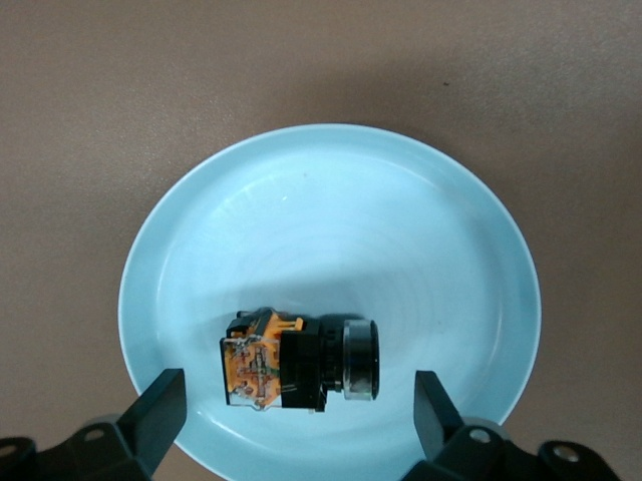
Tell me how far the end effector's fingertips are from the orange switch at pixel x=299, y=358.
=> 1.5 centimetres
